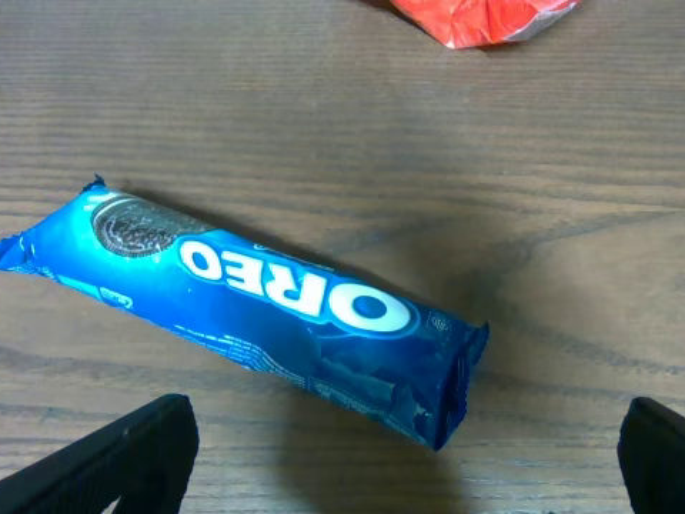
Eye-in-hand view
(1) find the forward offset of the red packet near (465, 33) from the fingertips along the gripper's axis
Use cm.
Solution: 19.8 cm
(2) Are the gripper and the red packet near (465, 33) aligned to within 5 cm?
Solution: no
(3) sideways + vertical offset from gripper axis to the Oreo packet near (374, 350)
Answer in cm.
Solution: left 0.9 cm and down 2.5 cm
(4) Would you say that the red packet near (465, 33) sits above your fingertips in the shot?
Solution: yes
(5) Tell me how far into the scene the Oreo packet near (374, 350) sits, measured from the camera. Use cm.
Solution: 15.8 cm
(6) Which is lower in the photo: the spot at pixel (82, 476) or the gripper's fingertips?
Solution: the spot at pixel (82, 476)
